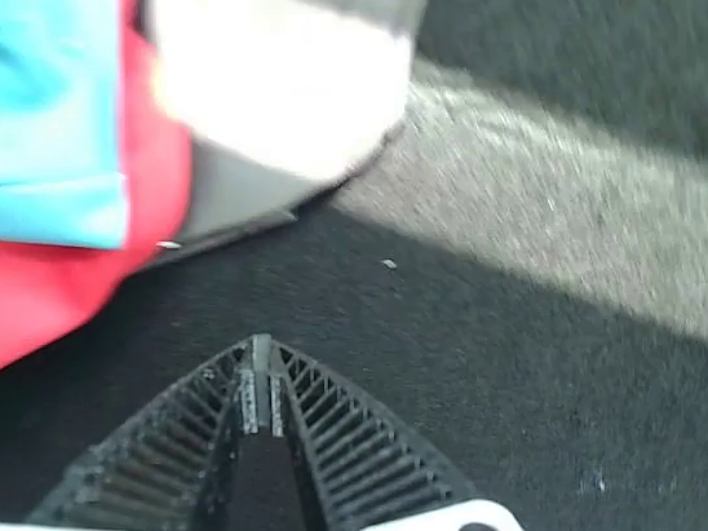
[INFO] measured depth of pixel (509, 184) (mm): 216
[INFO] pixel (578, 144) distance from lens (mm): 213
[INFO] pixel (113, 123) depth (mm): 170
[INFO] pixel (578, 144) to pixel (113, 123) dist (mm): 155
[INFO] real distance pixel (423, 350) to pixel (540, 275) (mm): 53
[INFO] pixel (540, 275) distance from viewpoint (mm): 229
